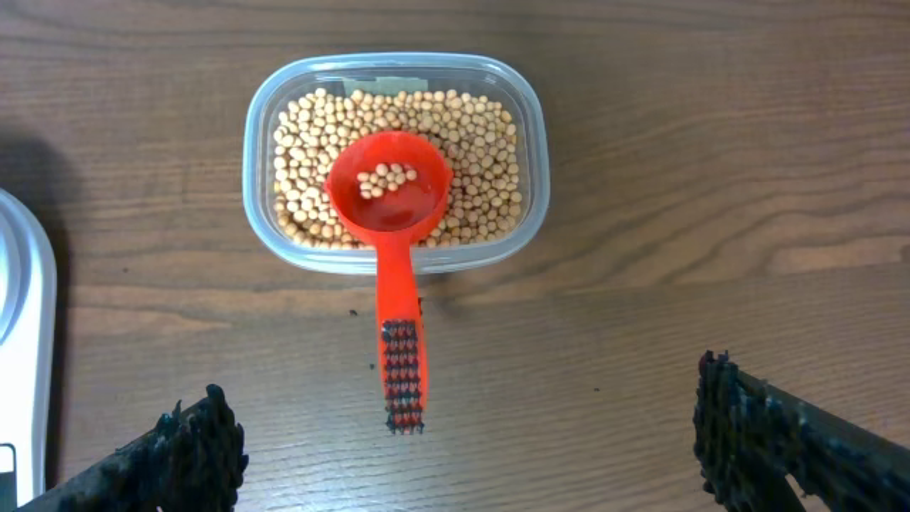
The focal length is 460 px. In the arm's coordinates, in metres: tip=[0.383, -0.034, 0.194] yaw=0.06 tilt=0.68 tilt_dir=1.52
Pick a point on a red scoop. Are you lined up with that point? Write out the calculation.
Red scoop: pixel (393, 219)
Where the gripper would land, going straight down: (429, 392)
Error right in the picture ≈ -0.021 m
Error up in the picture ≈ 0.091 m
Picture right, in the arm's axes = (cos(yaw), sin(yaw)) = (cos(0.06), sin(0.06)) = (0.998, 0.060)
Picture up, in the arm's axes = (-sin(yaw), cos(yaw)) = (-0.060, 0.998)
Move = error right · picture right + error up · picture up = -0.021 · (0.998, 0.060) + 0.091 · (-0.060, 0.998) = (-0.026, 0.090) m
Target = tip + move = (0.383, -0.034) + (-0.026, 0.090) = (0.357, 0.056) m
Length of the move = √((-0.026)² + 0.090²) = 0.094 m
Lined up (within 0.02 m)? 0.094 ≥ 0.02, so no
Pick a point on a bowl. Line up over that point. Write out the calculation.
Bowl: pixel (380, 73)
Where the gripper would land, going straight down: (429, 392)
Error right in the picture ≈ -0.030 m
Error up in the picture ≈ 0.171 m
Picture right, in the arm's axes = (cos(yaw), sin(yaw)) = (cos(0.06), sin(0.06)) = (0.998, 0.060)
Picture up, in the arm's axes = (-sin(yaw), cos(yaw)) = (-0.060, 0.998)
Move = error right · picture right + error up · picture up = -0.030 · (0.998, 0.060) + 0.171 · (-0.060, 0.998) = (-0.040, 0.169) m
Target = tip + move = (0.383, -0.034) + (-0.040, 0.169) = (0.343, 0.135) m
Length of the move = √((-0.040)² + 0.169²) = 0.174 m
Lined up before moving (within 0.02 m)? 0.174 ≥ 0.02, so no
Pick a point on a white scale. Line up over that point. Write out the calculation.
White scale: pixel (26, 256)
Where the gripper would land, going straight down: (429, 392)
Error right in the picture ≈ -0.233 m
Error up in the picture ≈ 0.072 m
Picture right, in the arm's axes = (cos(yaw), sin(yaw)) = (cos(0.06), sin(0.06)) = (0.998, 0.060)
Picture up, in the arm's axes = (-sin(yaw), cos(yaw)) = (-0.060, 0.998)
Move = error right · picture right + error up · picture up = -0.233 · (0.998, 0.060) + 0.072 · (-0.060, 0.998) = (-0.237, 0.058) m
Target = tip + move = (0.383, -0.034) + (-0.237, 0.058) = (0.146, 0.024) m
Length of the move = √((-0.237)² + 0.058²) = 0.244 m
Lined up before moving (within 0.02 m)? 0.244 ≥ 0.02, so no
